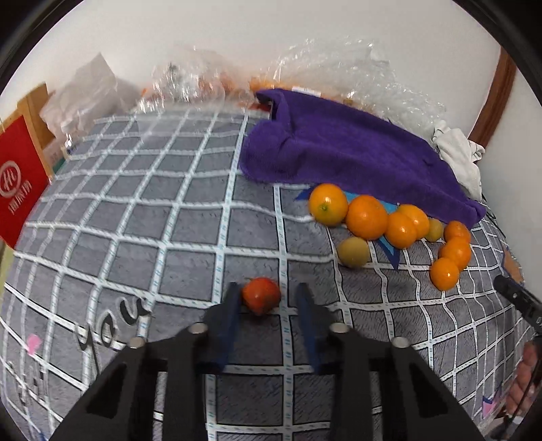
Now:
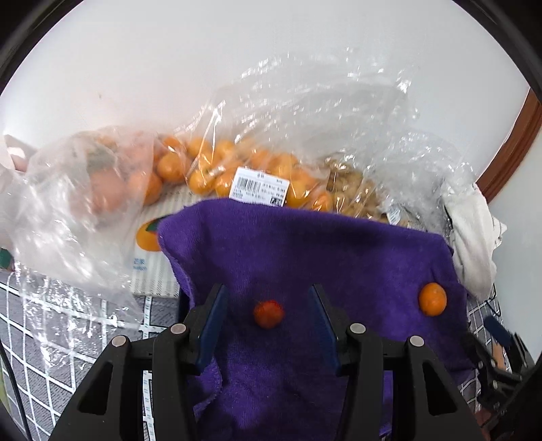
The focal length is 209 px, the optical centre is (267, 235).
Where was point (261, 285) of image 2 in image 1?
[310, 122]
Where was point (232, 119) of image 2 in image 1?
[290, 66]
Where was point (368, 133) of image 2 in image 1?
[365, 82]
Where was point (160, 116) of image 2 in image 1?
[242, 65]
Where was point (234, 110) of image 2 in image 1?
[290, 61]
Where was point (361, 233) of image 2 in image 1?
[363, 118]
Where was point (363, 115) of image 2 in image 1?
[361, 72]
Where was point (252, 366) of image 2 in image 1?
[309, 141]
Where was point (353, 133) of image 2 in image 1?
[356, 81]
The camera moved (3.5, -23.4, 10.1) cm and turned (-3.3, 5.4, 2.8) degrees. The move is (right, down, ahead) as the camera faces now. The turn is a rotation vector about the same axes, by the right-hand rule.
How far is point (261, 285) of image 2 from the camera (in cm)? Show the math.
Match in image 1: (310, 122)
Lens distortion: too large to triangulate
Depth ≈ 17.6 cm
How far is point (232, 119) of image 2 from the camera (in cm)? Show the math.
Match in image 1: (290, 66)
Lens distortion: too large to triangulate
Depth ≈ 19.3 cm
